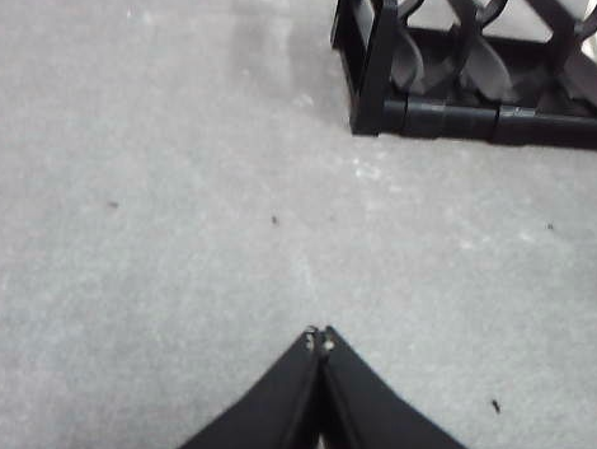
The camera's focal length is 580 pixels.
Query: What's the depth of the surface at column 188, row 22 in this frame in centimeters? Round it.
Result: 41 cm
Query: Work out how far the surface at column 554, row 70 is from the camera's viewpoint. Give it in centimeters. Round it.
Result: 41 cm
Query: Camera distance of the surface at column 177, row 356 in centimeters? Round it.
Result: 21 cm
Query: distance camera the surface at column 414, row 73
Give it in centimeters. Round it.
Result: 35 cm
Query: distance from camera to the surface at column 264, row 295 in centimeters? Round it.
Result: 24 cm
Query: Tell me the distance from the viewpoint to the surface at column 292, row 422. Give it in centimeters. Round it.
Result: 9 cm
